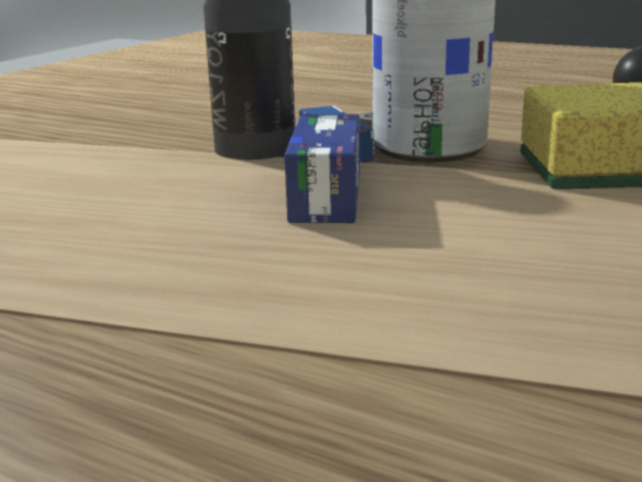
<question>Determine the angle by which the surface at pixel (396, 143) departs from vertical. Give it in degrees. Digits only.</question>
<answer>0</answer>
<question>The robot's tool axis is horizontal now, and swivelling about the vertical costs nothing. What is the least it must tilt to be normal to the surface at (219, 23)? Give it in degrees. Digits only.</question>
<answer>0</answer>
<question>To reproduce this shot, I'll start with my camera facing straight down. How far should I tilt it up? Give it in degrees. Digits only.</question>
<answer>68</answer>
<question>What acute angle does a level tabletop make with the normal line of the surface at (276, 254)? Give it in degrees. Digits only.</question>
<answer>90</answer>
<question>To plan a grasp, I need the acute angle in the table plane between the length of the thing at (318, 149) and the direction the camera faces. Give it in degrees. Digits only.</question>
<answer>5</answer>
